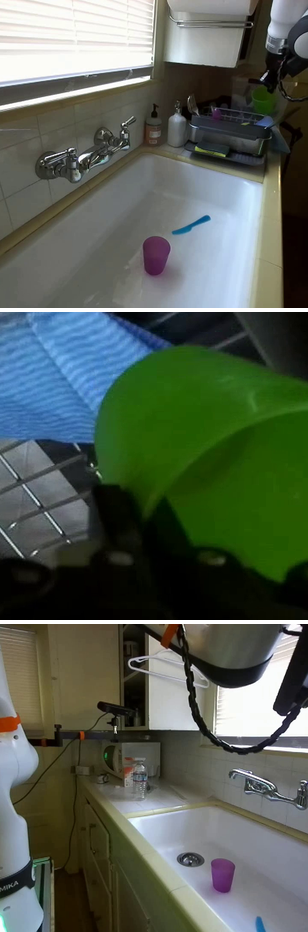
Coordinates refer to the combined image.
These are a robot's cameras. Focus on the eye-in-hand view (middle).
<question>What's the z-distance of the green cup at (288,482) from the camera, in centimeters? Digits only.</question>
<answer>20.6</answer>
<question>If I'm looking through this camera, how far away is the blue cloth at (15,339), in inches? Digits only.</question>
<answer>13.8</answer>
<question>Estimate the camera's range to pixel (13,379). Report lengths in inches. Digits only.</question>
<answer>14.8</answer>
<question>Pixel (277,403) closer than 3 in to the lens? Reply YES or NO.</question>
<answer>NO</answer>
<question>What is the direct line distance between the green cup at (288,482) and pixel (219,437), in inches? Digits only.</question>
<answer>2.3</answer>
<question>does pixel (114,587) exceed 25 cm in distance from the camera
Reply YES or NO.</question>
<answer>NO</answer>
